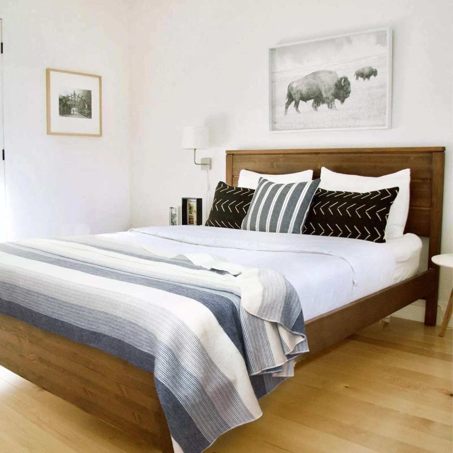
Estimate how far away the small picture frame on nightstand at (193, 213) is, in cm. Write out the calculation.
Opposite edges: (191, 197), (191, 225)
Physical span ~ 23.7 cm
Span in pixels = 225 - 197 = 28 px
Focal length ~ 510 px
Distance from the camera = focal length * physical span / span in pixels = 510 * 23.7 / 28 = 431.7 cm
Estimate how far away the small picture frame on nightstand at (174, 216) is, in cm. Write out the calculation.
Opposite edges: (175, 206), (174, 225)
Physical span ~ 17.5 cm
Span in pixels = sqrt((175 - 174)**2 + (225 - 206)**2) = 19 px
Distance from the camera = focal length * physical span / span in pixels = 510 * 17.5 / 19 = 469.7 cm
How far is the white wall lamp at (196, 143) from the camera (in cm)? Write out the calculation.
Opposite edges: (199, 126), (202, 168)
Physical span ~ 35.5 cm
Span in pixels = sqrt((202 - 199)**2 + (168 - 126)**2) = 42 px
Distance from the camera = focal length * physical span / span in pixels = 510 * 35.5 / 42 = 431.1 cm
